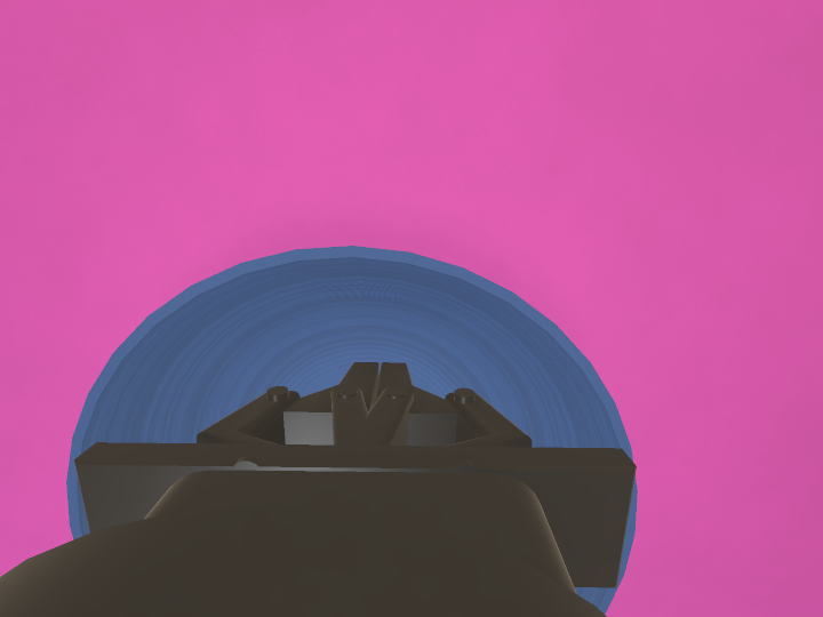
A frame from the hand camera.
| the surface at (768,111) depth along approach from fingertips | 5.9 cm |
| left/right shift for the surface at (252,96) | Left by 4.8 cm |
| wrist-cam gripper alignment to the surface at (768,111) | Right by 13.7 cm, up by 8.1 cm |
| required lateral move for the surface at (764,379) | Right |
